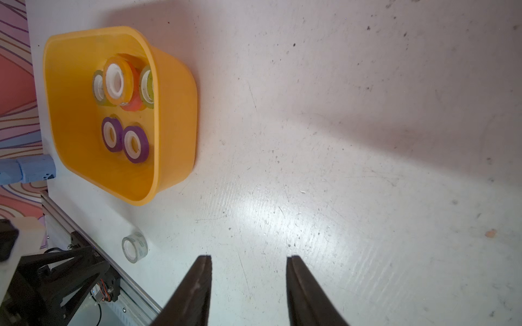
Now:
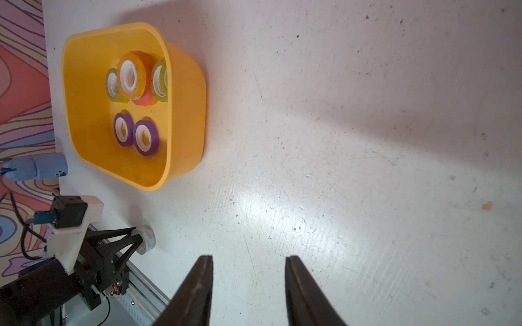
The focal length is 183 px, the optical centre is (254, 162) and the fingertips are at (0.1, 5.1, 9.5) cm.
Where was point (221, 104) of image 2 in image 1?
[213, 113]
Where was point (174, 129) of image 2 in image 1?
[162, 139]
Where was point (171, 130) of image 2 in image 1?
[158, 141]
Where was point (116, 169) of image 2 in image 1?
[103, 179]
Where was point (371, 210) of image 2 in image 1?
[369, 230]
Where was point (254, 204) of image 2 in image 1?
[248, 218]
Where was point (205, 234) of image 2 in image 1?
[197, 246]
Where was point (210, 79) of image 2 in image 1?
[201, 85]
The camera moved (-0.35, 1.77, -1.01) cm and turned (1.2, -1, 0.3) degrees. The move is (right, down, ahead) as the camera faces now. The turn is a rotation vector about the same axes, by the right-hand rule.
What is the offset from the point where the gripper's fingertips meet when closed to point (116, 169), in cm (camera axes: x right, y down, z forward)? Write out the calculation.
In image 1: (103, 179)
Lens distortion: small
Without the rotation = (103, 179) rotated by (-1.2, 1, -0.3) degrees = (108, 183)
Disparity in y = 183 - 169 = 14 px
Pixels from centre = 183 - 162 = 21 px
Depth = (focal length * move down - pixels from centre * move ahead) / disparity = (183 * 1.77 - 21 * (-1.01)) / 14 = (323.91 - (-21.21)) / 14 = 345.12 / 14 = 24.7 cm
Right of the camera = (x - centre x) * depth / focal length = (116 - 254) * 24.7 / 183 = -18.6 cm
Down from the camera = (y - centre y) * depth / focal length = (169 - 162) * 24.7 / 183 = 0.9 cm
Offset = (right, down, depth) - fingertips = (-18.6, 0.9, 24.7) - (0.1, 5.1, 9.5) = (-18.7, -4.2, 15.2) cm
Between the fingers? no
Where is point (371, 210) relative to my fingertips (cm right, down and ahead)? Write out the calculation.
In image 1: (369, 230)
Lens distortion: small
Without the rotation = (369, 230) rotated by (-1.2, 1, -0.3) degrees = (375, 235)
Disparity in y = 235 - 210 = 25 px
Pixels from centre = 235 - 162 = 73 px
Depth = (focal length * move down - pixels from centre * move ahead) / disparity = (183 * 1.77 - 73 * (-1.01)) / 25 = (323.91 - (-73.73)) / 25 = 397.64 / 25 = 15.9 cm
Right of the camera: about 10.3 cm
Down from the camera: about 3.9 cm
Offset = (right, down, depth) - fingertips = (10.3, 3.9, 15.9) - (0.1, 5.1, 9.5) = (10.2, -1.2, 6.4) cm
Between the fingers? no
